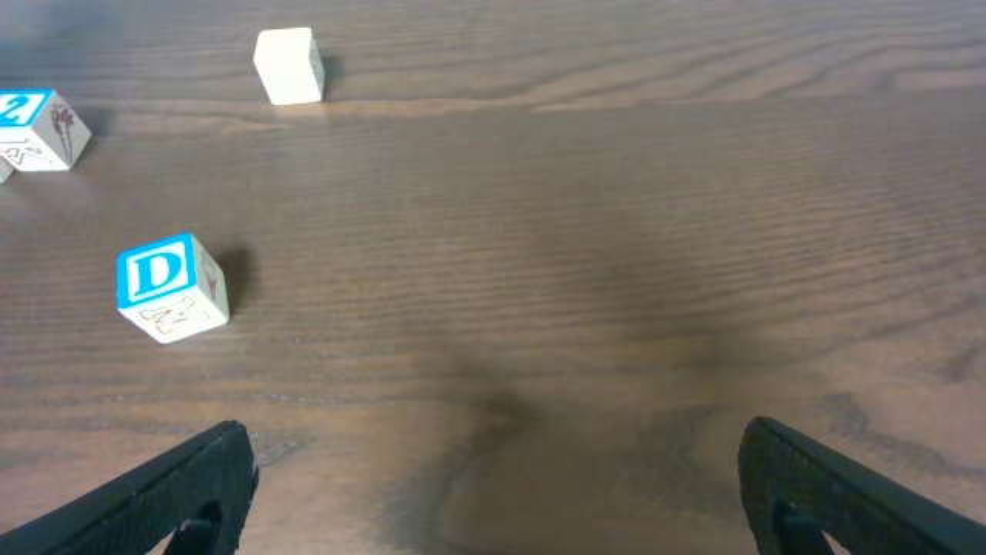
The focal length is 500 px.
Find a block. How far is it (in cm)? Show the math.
Location: (173, 301)
Endpoints: (154, 243), (185, 336)
Size in pixels = sqrt((185 - 154)^2 + (336 - 243)^2) = 98 px
Real size: about 4.1 cm
Distance from the camera = focal length * real size / size in pixels = 500 * 4.1 / 98 = 20.9 cm
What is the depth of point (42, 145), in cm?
25.2
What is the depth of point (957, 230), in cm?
24.3
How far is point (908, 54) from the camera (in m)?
0.32
